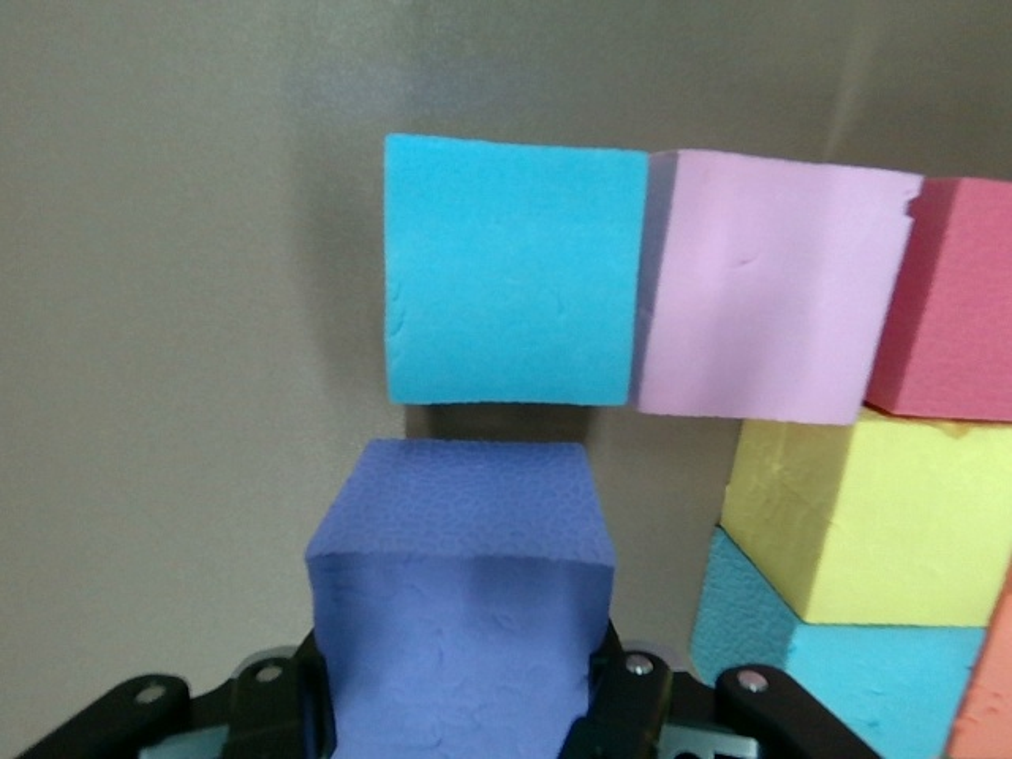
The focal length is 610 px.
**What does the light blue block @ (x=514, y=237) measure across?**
A gripper closing on the light blue block @ (x=514, y=237) needs an opening of about 2.2 inches.

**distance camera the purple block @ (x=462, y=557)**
From the lens, the purple block @ (x=462, y=557) is about 4.2 inches away.

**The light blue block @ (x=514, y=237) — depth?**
The light blue block @ (x=514, y=237) appears at a camera distance of 5.3 inches.

